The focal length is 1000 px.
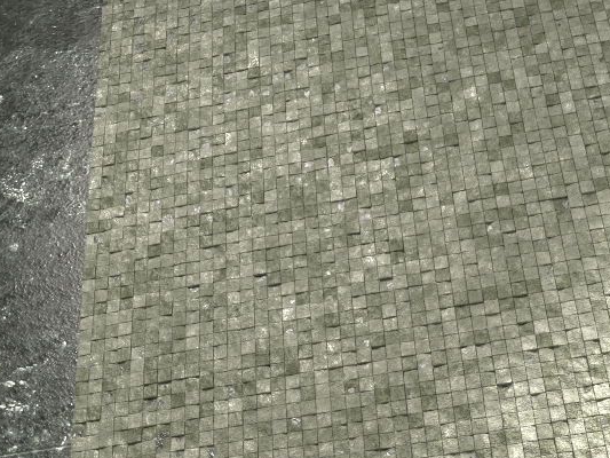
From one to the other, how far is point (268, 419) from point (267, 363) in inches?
3.2

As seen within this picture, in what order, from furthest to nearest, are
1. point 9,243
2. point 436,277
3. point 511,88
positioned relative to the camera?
point 9,243 > point 511,88 > point 436,277

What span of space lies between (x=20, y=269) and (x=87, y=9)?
522 mm

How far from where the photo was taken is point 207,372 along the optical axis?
4.68 feet

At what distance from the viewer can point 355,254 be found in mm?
1457

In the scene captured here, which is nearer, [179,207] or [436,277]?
[436,277]

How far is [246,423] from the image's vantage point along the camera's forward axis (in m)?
1.38

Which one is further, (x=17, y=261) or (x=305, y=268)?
(x=17, y=261)

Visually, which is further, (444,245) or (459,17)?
(459,17)

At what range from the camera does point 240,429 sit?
4.50 ft

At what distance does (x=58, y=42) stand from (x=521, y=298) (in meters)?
0.96

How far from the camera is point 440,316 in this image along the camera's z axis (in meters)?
1.37

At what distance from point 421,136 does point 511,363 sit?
40 cm

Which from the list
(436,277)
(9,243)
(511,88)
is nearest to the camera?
(436,277)

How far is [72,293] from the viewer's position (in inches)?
61.1

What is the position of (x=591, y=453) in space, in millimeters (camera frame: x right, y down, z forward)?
(359, 283, 1231)

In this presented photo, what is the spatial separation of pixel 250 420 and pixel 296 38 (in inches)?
26.0

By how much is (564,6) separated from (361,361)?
0.67 m

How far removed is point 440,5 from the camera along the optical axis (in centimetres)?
165

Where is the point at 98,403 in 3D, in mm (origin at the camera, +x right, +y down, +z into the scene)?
(-286, 245, 1447)

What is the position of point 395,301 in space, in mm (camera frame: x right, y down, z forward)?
(128, 102, 1406)

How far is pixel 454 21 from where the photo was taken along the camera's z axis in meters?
1.62

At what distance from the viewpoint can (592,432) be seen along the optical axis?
1.25 m
